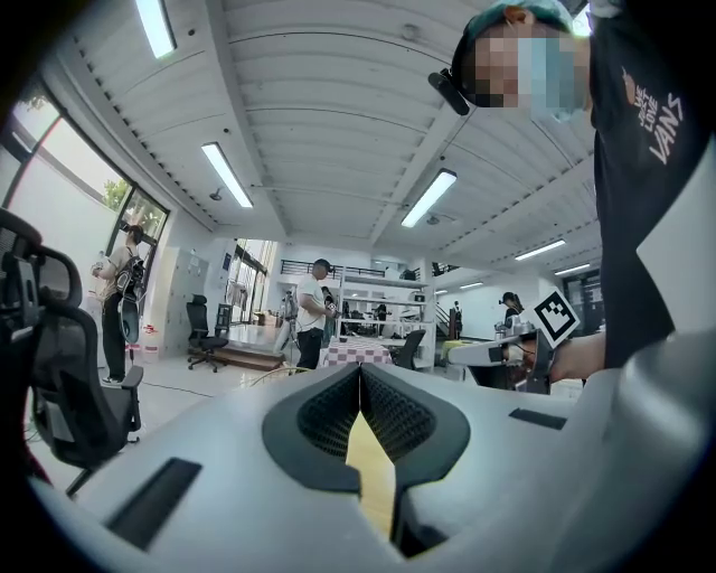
**Question:** Range to point (340, 237) in feet? Round it. Just the number.
**Answer:** 13

**Question:** Estimate the true distance between point (477, 308) and point (378, 282). [feet] Round it. Just the number.
**Answer:** 13

**Question:** Which has more distance from the camera: point (307, 249) or point (233, 354)?
**Answer:** point (307, 249)

**Question:** Check the photo: how much farther is point (477, 308) than point (462, 359) in feet? Round it. Just the number.
**Answer:** 16

**Question:** Is point (378, 282) more in the foreground than point (312, 159)? Return a boolean.
**Answer:** False

